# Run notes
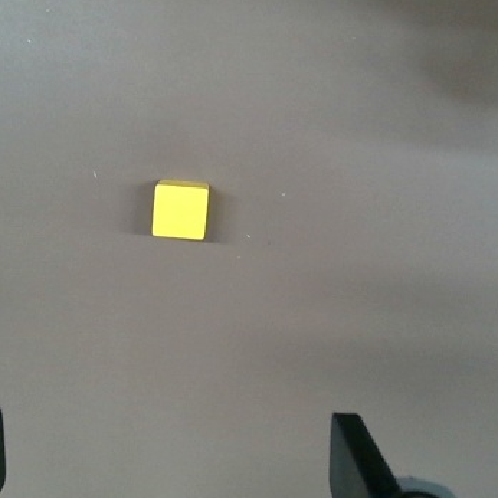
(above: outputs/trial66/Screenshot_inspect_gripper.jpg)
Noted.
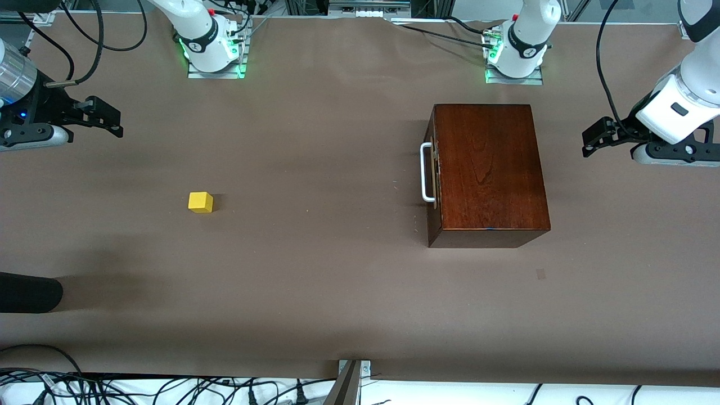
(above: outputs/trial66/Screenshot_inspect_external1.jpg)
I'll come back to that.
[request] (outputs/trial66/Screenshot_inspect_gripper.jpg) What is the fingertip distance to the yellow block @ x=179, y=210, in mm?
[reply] 371 millimetres
